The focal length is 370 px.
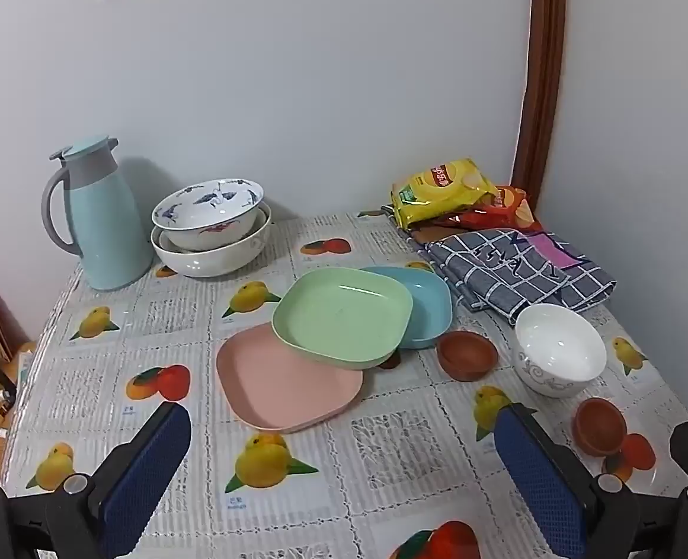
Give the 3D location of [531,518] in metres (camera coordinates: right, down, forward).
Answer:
(0.173, 0.215, 0.247)

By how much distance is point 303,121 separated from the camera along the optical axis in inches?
23.81

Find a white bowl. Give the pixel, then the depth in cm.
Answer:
(560, 348), 39.6 cm

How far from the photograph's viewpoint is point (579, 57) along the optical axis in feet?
1.704

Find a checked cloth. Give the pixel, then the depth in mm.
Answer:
[518,269], 512 mm

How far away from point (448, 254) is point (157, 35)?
1.920ft

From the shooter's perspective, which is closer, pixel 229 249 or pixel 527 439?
pixel 527 439

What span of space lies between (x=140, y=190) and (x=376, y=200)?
0.461 metres

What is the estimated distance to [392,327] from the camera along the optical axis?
391 mm

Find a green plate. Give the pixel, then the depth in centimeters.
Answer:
[342, 316], 42.1 centimeters

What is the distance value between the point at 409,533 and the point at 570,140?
0.763 meters

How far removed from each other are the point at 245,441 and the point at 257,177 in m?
0.471

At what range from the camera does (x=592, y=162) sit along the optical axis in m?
0.579

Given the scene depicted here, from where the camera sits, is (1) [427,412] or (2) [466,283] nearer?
(1) [427,412]

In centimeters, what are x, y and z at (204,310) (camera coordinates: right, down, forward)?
(-19.1, 4.1, 47.3)

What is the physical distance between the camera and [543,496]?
0.229 feet

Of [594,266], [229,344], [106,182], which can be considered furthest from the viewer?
[594,266]

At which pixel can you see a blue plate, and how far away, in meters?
[424,304], 0.475 meters

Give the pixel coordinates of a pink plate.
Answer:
(284,382)

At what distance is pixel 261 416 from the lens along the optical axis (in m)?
0.342

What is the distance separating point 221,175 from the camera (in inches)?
24.15

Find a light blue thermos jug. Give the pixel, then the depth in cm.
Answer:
[98,216], 44.6 cm

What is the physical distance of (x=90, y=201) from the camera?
43.0cm
